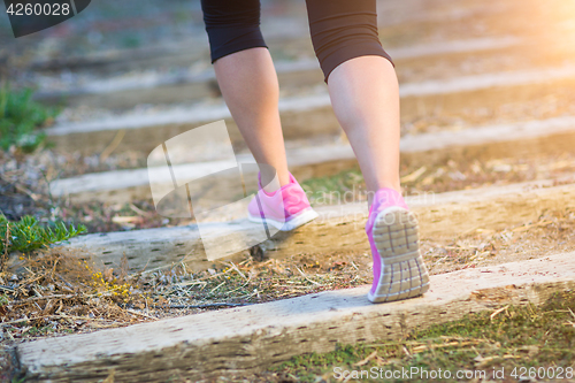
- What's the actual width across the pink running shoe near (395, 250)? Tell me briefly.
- Around 3.3 inches across.
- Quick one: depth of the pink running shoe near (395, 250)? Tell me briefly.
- It's 46.5 inches away.
